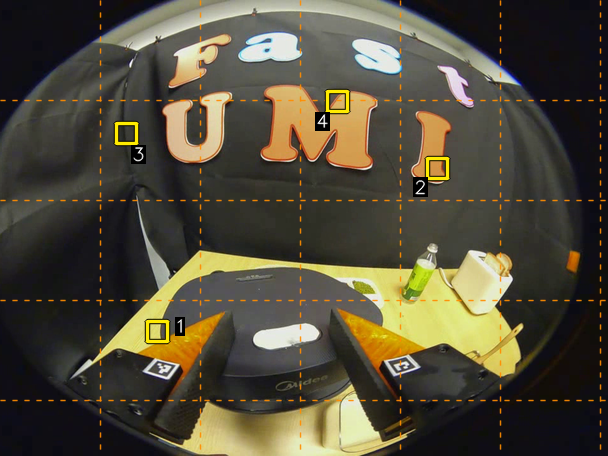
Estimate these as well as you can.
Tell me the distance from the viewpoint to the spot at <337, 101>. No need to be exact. 0.53 m
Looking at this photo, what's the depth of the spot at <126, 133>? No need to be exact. 0.56 m
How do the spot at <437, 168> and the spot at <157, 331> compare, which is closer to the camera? the spot at <157, 331>
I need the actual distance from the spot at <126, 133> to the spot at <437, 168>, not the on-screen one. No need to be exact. 1.32 m
